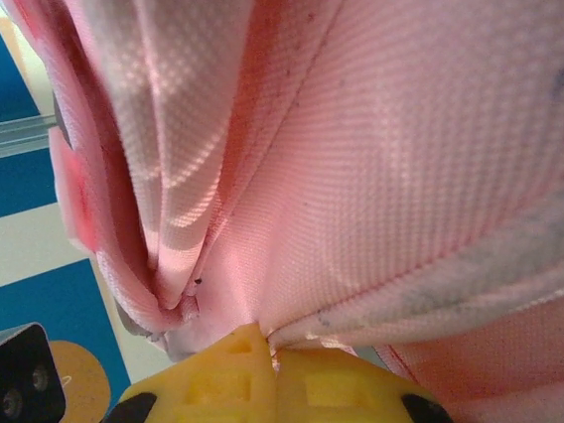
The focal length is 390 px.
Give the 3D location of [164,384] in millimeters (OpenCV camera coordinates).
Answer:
(-20, 29, 66)

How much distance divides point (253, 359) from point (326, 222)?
1.17 inches

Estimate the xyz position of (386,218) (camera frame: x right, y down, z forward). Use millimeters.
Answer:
(18, 1, 67)

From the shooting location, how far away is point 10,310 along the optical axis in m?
0.600

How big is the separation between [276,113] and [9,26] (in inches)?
19.93

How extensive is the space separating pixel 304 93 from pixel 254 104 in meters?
0.012

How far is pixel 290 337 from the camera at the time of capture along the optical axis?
0.079 m

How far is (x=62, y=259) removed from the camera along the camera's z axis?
63.9 cm

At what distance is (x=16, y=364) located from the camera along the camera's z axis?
147mm

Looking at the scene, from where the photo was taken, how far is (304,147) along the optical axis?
81 mm

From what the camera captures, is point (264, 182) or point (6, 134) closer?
point (264, 182)

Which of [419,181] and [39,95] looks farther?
[39,95]

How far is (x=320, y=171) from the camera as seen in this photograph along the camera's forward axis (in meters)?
0.078

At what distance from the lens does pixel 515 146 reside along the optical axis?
5.1cm

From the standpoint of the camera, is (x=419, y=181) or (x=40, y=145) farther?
(x=40, y=145)

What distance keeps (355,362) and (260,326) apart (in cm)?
2.8

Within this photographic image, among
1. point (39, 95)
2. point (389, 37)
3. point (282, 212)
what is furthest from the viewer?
point (39, 95)

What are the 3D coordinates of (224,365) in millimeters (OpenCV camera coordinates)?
(-11, 29, 72)

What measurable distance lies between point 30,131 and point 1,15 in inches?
10.49

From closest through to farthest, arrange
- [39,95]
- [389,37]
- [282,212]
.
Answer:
1. [389,37]
2. [282,212]
3. [39,95]

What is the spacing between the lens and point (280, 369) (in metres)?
0.071

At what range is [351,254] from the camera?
0.241 ft

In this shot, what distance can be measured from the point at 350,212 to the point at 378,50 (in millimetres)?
28
